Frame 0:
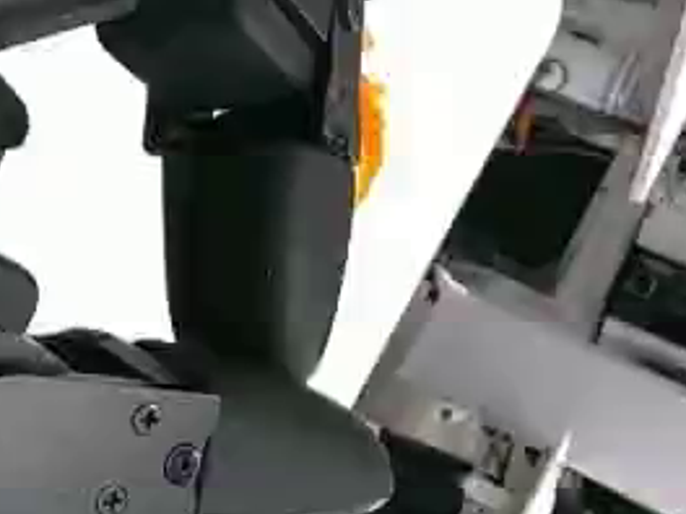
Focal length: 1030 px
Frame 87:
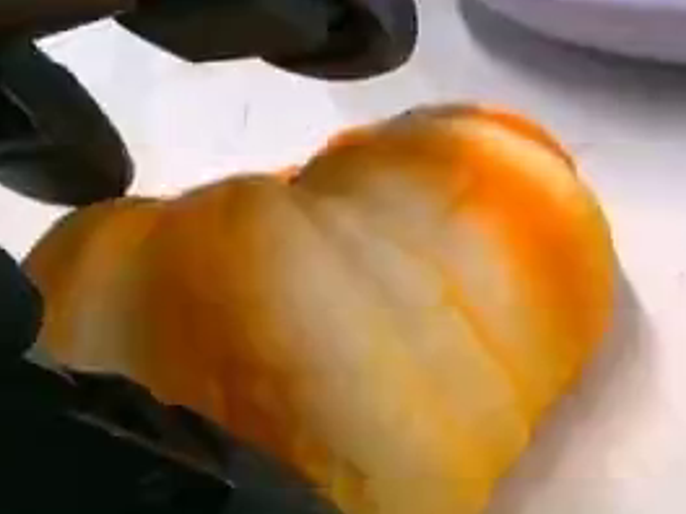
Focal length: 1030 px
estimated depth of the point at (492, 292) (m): 0.14
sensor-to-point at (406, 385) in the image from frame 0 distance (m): 3.25
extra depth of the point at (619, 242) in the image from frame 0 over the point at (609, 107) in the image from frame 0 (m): 2.17
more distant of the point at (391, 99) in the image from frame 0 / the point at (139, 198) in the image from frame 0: point at (391, 99) in the image from frame 0
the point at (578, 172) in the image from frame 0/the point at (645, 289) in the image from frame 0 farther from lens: point at (645, 289) in the image from frame 0
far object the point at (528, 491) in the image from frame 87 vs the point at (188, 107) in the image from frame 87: point at (188, 107) in the image from frame 87
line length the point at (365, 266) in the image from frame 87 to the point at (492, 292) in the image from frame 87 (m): 0.02
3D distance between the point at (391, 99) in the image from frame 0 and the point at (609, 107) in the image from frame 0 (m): 2.09
